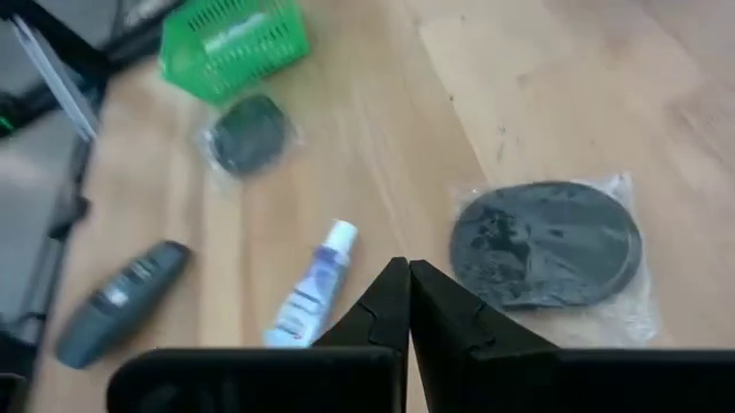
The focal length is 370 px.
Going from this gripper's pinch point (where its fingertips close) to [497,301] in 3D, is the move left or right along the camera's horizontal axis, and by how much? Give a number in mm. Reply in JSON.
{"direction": "right", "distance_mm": 58}

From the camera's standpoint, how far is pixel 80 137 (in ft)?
1.62

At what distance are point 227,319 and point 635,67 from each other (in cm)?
32.9

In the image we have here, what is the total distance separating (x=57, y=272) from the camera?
1.261 ft

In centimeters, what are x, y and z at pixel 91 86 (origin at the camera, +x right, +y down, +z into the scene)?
(-40.2, -17.9, 53.0)

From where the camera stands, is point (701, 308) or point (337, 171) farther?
point (337, 171)

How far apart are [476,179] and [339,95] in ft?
0.51

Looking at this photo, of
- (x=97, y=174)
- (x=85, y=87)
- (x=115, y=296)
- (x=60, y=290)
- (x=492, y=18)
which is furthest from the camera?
(x=85, y=87)

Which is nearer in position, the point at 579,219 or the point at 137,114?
the point at 579,219

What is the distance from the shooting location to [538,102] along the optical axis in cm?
25.5

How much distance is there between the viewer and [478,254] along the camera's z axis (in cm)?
21.5

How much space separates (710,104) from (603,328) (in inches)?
5.72

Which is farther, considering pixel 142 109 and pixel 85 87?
pixel 85 87

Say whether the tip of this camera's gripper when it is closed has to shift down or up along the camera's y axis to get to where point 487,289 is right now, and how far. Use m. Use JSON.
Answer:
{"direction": "down", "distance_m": 0.025}

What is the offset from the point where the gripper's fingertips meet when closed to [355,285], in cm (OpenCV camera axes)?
(-2.1, 3.1, 13.9)

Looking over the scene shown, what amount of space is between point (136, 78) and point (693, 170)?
1.995 feet

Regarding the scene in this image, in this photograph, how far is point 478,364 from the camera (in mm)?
54

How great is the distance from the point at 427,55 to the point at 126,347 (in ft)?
1.14

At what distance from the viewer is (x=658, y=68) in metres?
0.23

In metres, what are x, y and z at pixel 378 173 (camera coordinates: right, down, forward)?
(0.006, -0.028, 0.280)

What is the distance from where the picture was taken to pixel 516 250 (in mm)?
206

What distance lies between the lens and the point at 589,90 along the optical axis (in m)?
0.24

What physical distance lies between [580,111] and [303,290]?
0.21 meters

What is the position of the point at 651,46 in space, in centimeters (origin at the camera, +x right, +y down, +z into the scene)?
(18.3, -10.7, 24.0)

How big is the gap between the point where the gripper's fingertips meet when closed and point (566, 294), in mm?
121

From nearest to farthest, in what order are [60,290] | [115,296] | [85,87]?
[115,296], [60,290], [85,87]

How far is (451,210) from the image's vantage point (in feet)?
0.80
